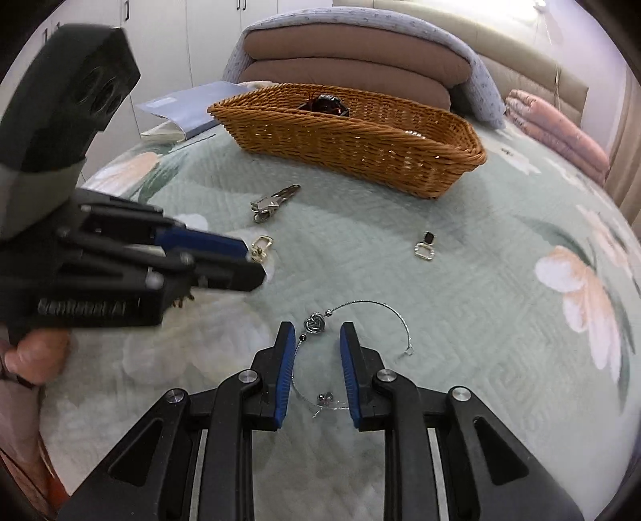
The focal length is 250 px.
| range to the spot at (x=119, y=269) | 6.6 centimetres. |
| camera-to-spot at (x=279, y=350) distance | 9.5 centimetres. |
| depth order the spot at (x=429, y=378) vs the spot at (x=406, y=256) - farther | The spot at (x=406, y=256). |
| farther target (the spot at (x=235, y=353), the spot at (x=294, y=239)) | The spot at (x=294, y=239). |
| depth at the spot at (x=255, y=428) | 6.5 centimetres. |
